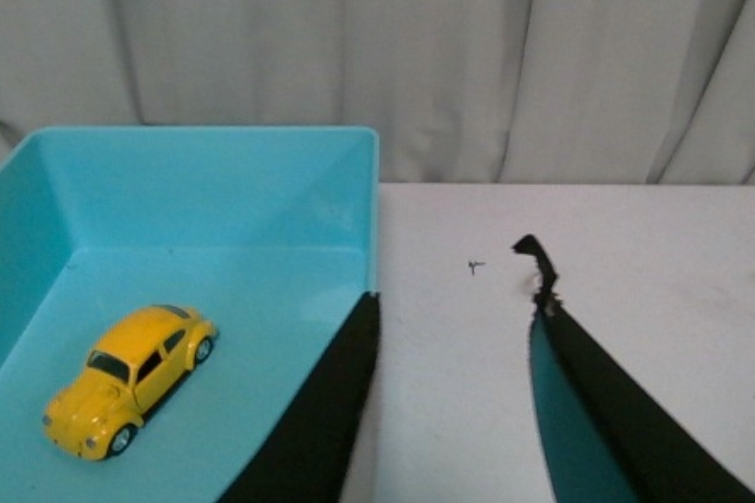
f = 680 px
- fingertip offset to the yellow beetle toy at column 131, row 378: left: 0.142 metres, down: 0.213 metres, forward: 0.172 metres
